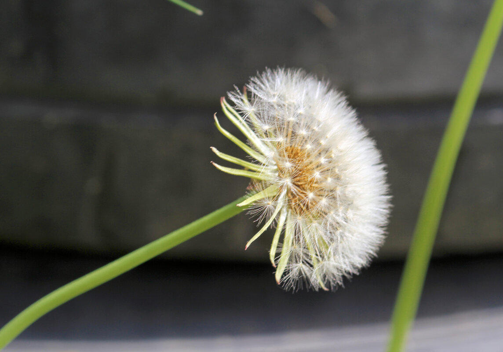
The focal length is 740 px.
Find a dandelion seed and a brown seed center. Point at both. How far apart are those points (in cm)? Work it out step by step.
Dandelion seed: pixel (308, 177), depth ≈ 13.5 cm
Brown seed center: pixel (299, 178), depth ≈ 13.3 cm
Offset across the image ≈ 0.2 cm
Depth offset = 13.5 - 13.3 = 0.2 cm
Distance = √(offset across the image² + depth offset²) = √(0.2² + 0.2²) = 0.3 cm
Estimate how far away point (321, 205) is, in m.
0.133
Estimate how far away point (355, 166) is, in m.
0.130
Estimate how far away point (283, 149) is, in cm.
13.6
